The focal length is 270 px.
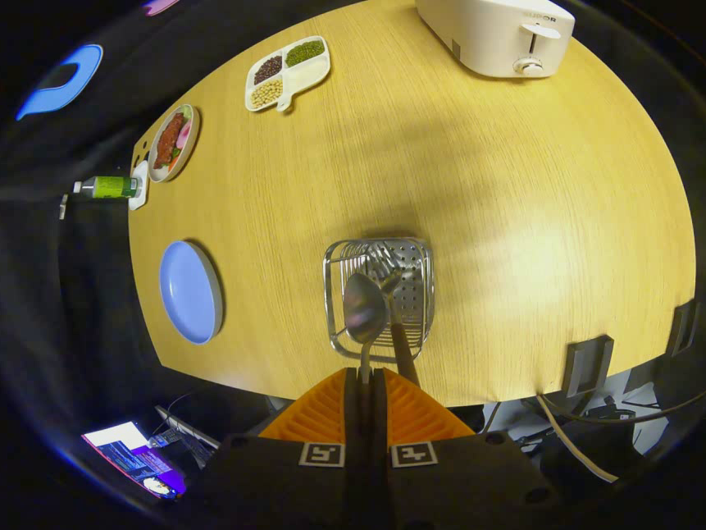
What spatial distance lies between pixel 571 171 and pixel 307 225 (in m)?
0.31

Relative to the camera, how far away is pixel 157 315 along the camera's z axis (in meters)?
0.55

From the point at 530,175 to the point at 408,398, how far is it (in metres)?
0.25

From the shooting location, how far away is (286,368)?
36.4 centimetres

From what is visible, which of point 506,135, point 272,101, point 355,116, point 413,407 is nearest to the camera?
point 413,407

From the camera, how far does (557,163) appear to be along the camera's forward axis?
0.19m

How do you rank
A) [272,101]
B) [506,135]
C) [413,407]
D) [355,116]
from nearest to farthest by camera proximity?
[413,407], [506,135], [355,116], [272,101]

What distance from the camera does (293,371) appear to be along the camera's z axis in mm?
359

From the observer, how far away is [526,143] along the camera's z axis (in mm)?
200

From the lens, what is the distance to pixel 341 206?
0.30 m

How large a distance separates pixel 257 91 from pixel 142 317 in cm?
111.8

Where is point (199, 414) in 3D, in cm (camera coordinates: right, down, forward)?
(-74.6, 80.9, 93.0)

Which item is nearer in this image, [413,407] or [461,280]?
[413,407]

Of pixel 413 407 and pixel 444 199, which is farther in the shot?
pixel 444 199

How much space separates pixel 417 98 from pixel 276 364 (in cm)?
44.9

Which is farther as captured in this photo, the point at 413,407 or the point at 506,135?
the point at 506,135

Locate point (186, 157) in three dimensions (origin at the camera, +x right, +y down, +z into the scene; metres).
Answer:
(-0.335, -0.243, 0.420)

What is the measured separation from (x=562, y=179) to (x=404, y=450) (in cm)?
28.1

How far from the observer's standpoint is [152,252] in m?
0.52

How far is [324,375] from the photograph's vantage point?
0.34 m

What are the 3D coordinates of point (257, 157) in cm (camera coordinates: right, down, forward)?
(-14.2, -17.9, 34.8)

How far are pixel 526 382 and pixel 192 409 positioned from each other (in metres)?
1.33

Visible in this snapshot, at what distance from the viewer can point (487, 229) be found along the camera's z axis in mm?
235
